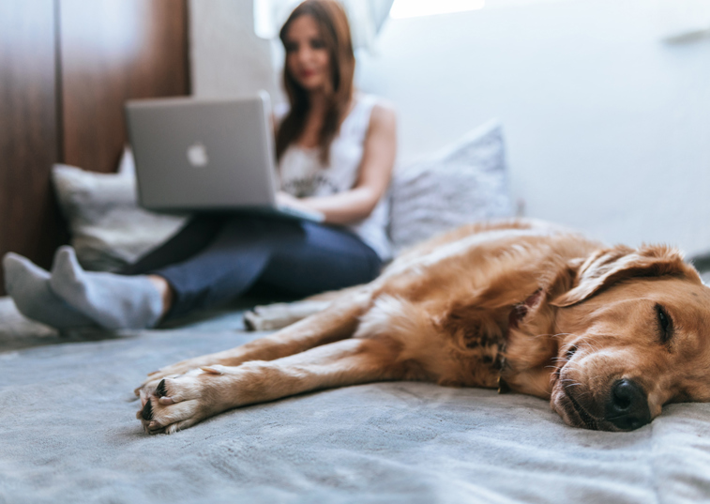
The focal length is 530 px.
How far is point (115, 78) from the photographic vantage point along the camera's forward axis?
3.13 m

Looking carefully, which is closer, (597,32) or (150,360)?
(150,360)

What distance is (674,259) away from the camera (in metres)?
1.16

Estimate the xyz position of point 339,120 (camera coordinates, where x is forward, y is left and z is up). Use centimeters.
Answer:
(270, 8, 67)

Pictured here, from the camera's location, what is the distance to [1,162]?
95.7 inches

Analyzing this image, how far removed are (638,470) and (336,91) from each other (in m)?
2.40

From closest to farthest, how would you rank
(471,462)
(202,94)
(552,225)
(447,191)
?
(471,462)
(552,225)
(447,191)
(202,94)

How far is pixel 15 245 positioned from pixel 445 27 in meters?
2.50

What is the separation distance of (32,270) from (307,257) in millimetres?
948

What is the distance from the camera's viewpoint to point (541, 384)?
116cm

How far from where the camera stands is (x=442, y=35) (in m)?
2.96

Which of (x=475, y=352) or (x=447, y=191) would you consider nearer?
(x=475, y=352)

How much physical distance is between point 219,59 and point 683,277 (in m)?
3.24

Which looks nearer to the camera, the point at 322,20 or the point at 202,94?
the point at 322,20

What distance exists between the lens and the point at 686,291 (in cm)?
108

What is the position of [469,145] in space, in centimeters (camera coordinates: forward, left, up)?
(266, -58, 54)

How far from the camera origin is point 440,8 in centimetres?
298

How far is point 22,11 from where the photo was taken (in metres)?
2.53

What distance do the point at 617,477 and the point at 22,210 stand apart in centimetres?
275

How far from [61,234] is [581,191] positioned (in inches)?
106

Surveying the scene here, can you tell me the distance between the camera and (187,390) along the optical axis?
0.95m

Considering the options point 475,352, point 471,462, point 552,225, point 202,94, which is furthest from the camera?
point 202,94

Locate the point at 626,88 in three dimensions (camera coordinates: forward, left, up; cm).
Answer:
(258, -133, 80)
